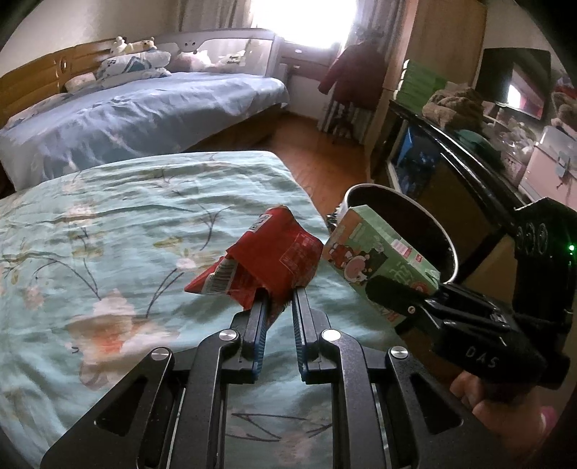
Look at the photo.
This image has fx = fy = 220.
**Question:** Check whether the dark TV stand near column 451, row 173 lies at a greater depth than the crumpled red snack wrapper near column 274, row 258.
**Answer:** yes

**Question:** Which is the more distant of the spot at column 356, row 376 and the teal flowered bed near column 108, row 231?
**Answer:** teal flowered bed near column 108, row 231

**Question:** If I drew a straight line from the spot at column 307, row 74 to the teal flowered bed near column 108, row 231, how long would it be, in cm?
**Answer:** 263.2

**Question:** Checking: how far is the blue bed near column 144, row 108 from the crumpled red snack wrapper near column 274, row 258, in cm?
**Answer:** 67.9

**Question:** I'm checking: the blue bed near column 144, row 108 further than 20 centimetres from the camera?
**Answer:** yes

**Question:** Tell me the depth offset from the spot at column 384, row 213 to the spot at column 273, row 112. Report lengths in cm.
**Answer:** 118.2

